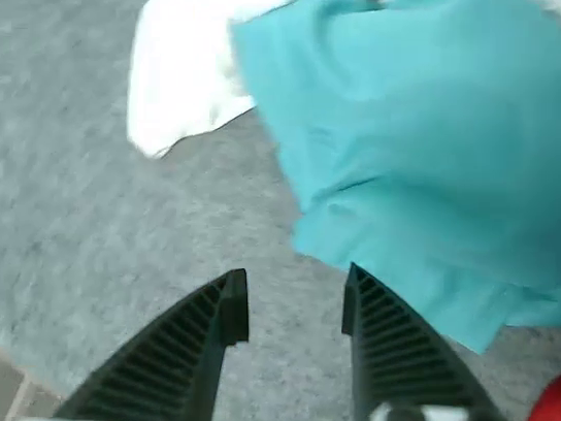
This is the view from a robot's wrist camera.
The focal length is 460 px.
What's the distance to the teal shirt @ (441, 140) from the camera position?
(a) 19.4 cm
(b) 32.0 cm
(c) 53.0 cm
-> (a) 19.4 cm
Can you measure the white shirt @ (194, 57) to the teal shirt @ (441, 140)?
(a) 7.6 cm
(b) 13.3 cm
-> (b) 13.3 cm
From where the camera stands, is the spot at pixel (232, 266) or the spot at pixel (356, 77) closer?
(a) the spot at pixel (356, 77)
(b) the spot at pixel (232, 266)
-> (a) the spot at pixel (356, 77)
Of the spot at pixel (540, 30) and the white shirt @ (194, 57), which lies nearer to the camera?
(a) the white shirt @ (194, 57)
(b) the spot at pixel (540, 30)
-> (b) the spot at pixel (540, 30)
